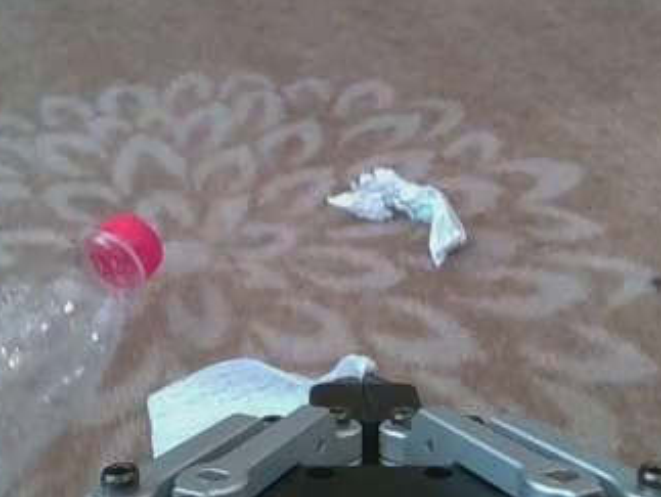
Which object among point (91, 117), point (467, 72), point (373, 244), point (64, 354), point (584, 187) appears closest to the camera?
point (64, 354)

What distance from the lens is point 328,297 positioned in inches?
14.83

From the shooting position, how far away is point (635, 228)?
0.41m

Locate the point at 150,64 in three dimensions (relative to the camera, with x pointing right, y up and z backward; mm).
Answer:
(-134, 138, -589)

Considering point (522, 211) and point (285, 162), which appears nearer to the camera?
point (522, 211)

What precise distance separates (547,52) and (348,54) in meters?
0.15

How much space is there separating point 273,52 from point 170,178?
185 millimetres

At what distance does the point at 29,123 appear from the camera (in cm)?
51.8

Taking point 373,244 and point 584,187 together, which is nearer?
point 373,244

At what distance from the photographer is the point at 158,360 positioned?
345 mm

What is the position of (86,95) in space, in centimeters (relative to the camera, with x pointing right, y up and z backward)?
(-16.9, 10.7, -55.0)

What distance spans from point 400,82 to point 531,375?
279 mm

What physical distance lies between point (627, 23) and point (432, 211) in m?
0.33

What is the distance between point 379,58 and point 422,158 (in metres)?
0.14

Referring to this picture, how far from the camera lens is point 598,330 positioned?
356 mm

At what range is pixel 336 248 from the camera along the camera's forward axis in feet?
1.33

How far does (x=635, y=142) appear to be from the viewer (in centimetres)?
48.3

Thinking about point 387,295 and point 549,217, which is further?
point 549,217

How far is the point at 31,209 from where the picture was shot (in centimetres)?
43.8

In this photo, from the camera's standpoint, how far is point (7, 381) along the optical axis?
33.5 centimetres

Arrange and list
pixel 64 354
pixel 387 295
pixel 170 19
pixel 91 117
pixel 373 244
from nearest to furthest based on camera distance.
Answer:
pixel 64 354 → pixel 387 295 → pixel 373 244 → pixel 91 117 → pixel 170 19

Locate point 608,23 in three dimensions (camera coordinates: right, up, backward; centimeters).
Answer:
(22.1, 18.0, -63.1)

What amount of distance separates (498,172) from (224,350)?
201mm
